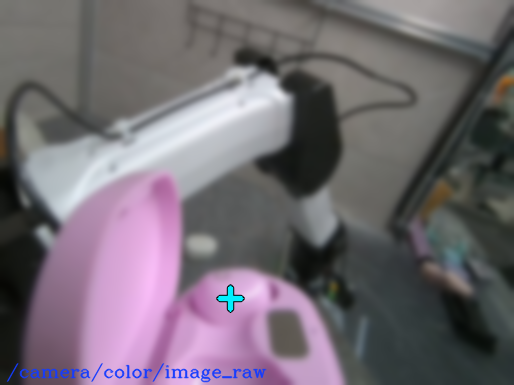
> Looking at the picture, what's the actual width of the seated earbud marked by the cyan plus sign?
14 millimeters
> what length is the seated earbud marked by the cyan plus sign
21 millimeters
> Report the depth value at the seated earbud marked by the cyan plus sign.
75 millimeters
